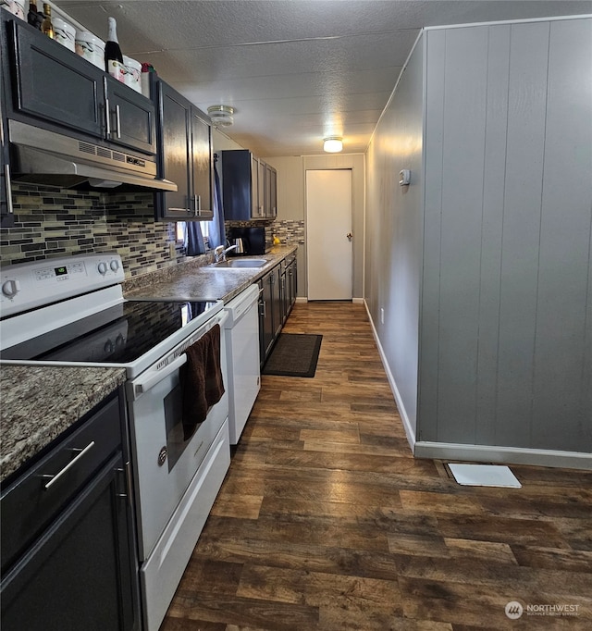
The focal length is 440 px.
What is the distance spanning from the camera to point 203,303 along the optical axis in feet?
6.91

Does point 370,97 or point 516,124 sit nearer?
point 516,124

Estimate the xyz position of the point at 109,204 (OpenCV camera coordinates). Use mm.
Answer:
(-985, -584, 2301)

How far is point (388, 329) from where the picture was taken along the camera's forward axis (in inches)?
144

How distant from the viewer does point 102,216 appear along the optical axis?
7.39 feet

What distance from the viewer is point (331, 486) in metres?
2.15

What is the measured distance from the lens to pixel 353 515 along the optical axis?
193cm

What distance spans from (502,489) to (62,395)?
200cm

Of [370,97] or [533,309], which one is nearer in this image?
[533,309]

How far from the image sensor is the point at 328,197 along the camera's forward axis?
6.54 meters

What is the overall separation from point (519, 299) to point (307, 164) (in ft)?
15.9

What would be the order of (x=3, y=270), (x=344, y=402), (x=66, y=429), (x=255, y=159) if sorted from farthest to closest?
(x=255, y=159) > (x=344, y=402) > (x=3, y=270) > (x=66, y=429)

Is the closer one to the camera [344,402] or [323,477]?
[323,477]

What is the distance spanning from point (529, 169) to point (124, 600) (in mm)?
2355

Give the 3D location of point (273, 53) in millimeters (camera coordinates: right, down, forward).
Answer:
(-126, -1459, 2424)

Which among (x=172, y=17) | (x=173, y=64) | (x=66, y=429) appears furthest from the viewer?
(x=173, y=64)

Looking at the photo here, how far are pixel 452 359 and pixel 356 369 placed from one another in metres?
1.56

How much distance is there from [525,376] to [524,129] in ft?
4.00

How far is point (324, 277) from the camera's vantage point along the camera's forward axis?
22.2 ft

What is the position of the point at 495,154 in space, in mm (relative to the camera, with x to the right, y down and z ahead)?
(969, -780, 2117)

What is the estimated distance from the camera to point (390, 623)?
4.62ft

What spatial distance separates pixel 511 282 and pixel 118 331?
1.85 meters

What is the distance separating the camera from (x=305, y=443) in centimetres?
257
